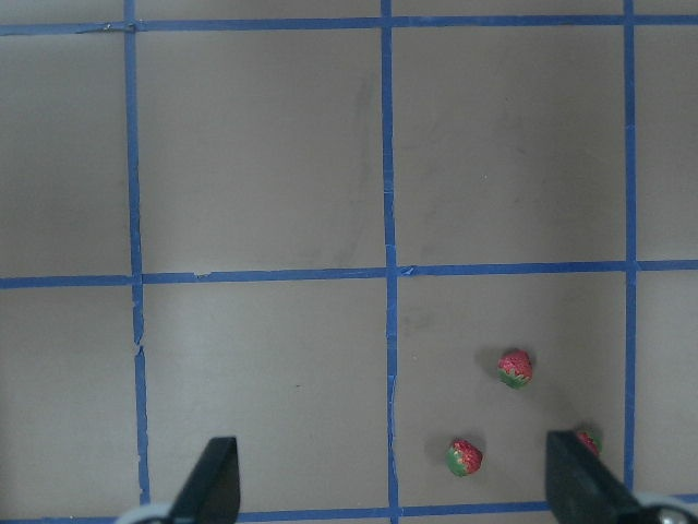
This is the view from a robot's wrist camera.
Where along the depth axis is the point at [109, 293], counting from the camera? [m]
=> 0.482 m
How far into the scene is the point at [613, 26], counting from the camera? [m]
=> 0.486 m
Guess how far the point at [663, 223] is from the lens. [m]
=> 0.496 m
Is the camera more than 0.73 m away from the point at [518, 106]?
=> no
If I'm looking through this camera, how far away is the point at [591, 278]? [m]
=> 0.498 m
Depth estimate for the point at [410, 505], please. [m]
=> 0.504 m
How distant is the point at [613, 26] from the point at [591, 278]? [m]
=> 0.244 m
